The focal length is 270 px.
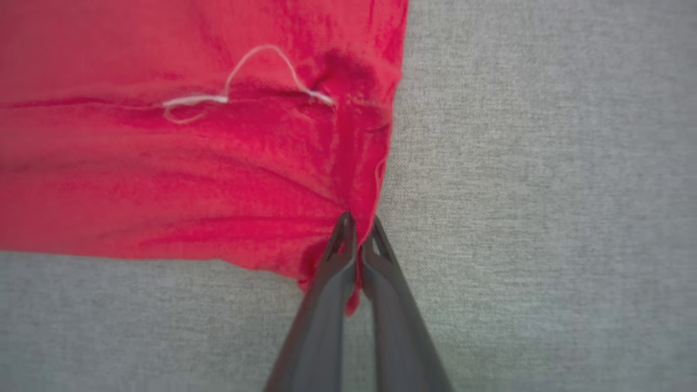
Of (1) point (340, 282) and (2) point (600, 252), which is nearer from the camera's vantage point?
(1) point (340, 282)

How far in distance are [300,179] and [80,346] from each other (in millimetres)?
112

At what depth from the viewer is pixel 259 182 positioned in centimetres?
9.8

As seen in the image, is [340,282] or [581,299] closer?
[340,282]

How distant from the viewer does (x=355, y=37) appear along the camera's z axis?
101 mm

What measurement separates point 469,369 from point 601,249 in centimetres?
6.6

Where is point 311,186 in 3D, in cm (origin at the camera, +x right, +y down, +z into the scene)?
(-1.3, -0.3, 9.7)

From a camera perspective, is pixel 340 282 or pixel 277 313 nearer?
pixel 340 282

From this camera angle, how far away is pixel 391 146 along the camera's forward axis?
100 mm

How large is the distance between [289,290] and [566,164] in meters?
0.11

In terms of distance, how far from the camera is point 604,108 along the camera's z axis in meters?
0.10

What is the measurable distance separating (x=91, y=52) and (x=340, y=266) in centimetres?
13.3

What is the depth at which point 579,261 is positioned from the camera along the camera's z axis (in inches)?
3.73

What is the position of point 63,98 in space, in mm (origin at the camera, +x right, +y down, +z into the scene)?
(-115, -39, 103)

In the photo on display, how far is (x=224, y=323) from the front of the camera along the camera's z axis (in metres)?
0.10

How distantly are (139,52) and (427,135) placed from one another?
0.389 feet

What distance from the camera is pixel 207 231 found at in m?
0.10

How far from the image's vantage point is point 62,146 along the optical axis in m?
0.10

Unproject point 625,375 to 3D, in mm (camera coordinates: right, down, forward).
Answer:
(104, 68, 92)

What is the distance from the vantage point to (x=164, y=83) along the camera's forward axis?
0.10 meters

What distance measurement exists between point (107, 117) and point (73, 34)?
4.4cm
